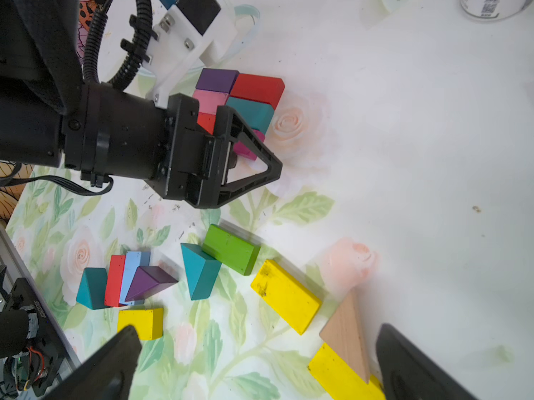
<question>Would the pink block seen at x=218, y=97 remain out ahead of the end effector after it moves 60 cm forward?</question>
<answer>no</answer>
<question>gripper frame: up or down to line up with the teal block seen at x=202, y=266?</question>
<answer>down</answer>
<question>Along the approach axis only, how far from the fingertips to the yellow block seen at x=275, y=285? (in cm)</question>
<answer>approximately 9.9 cm</answer>
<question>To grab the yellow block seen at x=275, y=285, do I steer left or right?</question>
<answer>right</answer>
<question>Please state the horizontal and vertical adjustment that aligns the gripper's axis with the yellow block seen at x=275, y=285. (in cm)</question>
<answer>right by 1.6 cm, down by 7.5 cm</answer>
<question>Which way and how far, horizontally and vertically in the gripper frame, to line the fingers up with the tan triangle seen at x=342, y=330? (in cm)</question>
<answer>right by 6.1 cm, down by 7.0 cm</answer>
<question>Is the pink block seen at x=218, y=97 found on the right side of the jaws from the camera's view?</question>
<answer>no</answer>
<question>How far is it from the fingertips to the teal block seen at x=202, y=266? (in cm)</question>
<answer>approximately 15.4 cm</answer>
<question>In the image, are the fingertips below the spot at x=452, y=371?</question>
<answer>no</answer>
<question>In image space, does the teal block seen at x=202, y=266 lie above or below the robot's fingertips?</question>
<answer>above</answer>
